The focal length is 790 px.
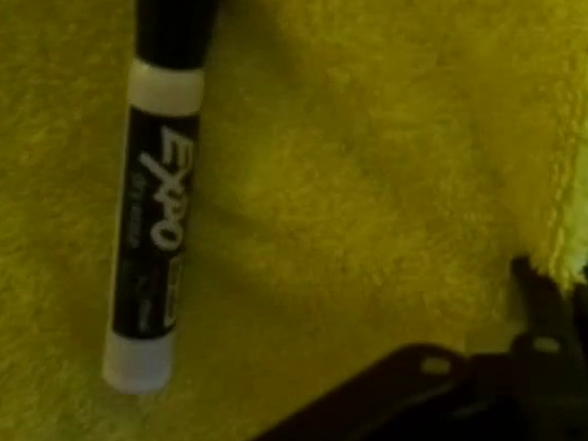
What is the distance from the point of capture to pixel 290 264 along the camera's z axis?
0.189 metres

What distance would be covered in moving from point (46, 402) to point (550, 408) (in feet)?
0.508

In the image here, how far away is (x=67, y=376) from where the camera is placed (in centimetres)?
21.7

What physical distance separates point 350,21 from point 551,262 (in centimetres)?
6.5

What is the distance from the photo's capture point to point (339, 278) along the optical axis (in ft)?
0.607

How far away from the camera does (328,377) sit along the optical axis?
197 mm

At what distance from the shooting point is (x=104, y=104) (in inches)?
7.74

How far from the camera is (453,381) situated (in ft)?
0.379

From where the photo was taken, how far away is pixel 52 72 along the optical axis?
19.5cm

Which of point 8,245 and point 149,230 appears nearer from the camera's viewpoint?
point 149,230

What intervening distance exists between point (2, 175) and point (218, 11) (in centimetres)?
7.2

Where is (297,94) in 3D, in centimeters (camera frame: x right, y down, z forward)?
(0.1, -2.8, 17.8)

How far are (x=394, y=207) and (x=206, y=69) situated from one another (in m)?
0.053

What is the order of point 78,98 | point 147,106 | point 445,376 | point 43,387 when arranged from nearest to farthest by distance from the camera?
point 445,376, point 147,106, point 78,98, point 43,387

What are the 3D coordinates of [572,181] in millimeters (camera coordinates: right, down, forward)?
(56, -8, 153)

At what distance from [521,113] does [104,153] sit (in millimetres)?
102

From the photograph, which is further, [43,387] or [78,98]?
[43,387]

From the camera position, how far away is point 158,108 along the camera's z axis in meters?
0.172

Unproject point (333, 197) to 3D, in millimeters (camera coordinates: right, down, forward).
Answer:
(9, -5, 181)

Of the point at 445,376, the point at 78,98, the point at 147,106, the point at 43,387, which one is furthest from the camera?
the point at 43,387

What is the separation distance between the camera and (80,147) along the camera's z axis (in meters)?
0.202

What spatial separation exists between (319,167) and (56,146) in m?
0.067

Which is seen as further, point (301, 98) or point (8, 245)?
point (8, 245)
